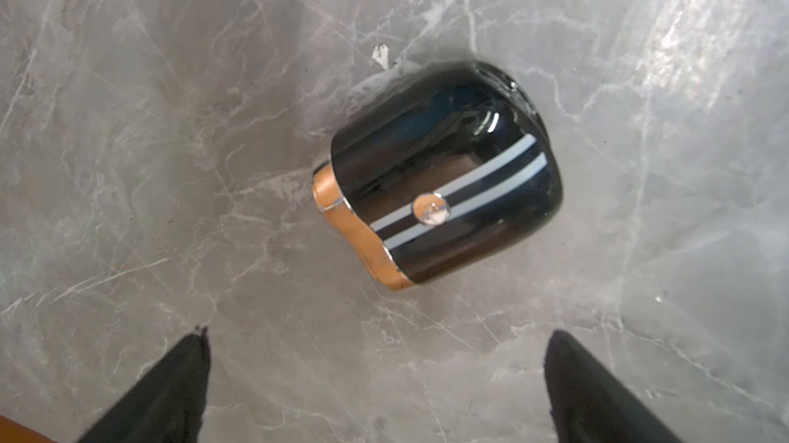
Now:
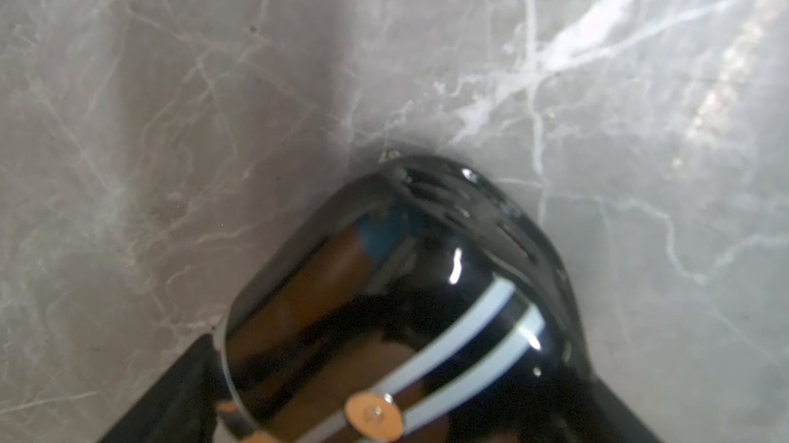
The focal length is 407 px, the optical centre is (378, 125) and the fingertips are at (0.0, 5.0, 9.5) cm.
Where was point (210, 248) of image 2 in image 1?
[258, 128]
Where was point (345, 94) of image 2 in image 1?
[350, 7]
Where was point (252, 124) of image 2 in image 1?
[288, 33]
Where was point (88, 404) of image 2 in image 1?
[162, 269]
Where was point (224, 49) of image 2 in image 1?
out of view
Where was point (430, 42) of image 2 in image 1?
out of view
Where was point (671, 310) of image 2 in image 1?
[561, 141]
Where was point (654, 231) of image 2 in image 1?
[547, 87]
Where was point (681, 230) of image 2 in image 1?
[562, 85]
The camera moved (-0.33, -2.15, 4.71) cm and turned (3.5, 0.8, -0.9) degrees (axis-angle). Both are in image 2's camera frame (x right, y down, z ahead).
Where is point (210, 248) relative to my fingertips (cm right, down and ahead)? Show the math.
In image 1: (258, 128)
Lens distortion: small
Corrected for the turn = (258, 128) rotated by (-3.5, -0.8, 0.9) degrees = (251, 151)
Shift in y = 151 - 248 = -97 px
Pixels from centre = 151 - 125 = 26 px
Depth = (focal length * move down - pixels from centre * move ahead) / shift = (407 * (-2.15) - 26 * 4.71) / (-97) = (-875.05 - 122.46) / (-97) = -997.51 / (-97) = 10.3 cm
Right of the camera ~ -4.2 cm
Down from the camera ~ 2.9 cm
Offset = (right, down, depth) - fingertips = (-4.2, 2.9, 10.3) - (0.0, 5.0, 9.5) = (-4.2, -2.1, 0.8) cm
Between the fingers? no
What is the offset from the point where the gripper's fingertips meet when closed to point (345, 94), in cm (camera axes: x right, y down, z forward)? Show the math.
In image 1: (350, 7)
Lens distortion: small, but non-square pixels can throw off triangulation
Depth ~ 8.5 cm
Right of the camera = (x - centre x) * depth / focal length = (345 - 378) * 8.5 / 407 = -0.7 cm
Down from the camera = (y - centre y) * depth / focal length = (94 - 125) * 8.5 / 407 = -0.6 cm
Offset = (right, down, depth) - fingertips = (-0.7, -0.6, 8.5) - (0.0, 5.0, 9.5) = (-0.7, -5.6, -1.0) cm
Between the fingers? no
